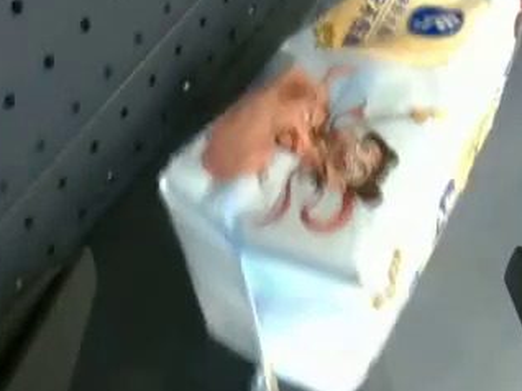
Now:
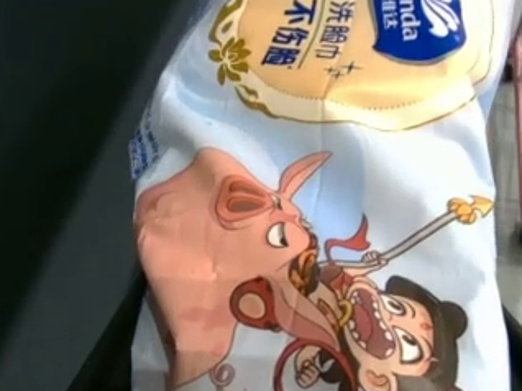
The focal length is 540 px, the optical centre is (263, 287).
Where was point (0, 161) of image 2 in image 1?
hidden
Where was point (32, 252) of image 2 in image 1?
hidden
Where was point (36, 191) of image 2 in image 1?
hidden
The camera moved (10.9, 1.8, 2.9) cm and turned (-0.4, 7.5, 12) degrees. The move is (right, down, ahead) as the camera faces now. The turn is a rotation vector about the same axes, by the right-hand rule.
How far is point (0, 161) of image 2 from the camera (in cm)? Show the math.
In image 1: hidden, so can't triangulate
Depth ≈ 24.3 cm
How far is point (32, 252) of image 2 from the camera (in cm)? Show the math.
In image 1: hidden, so can't triangulate
Depth ≈ 22.0 cm
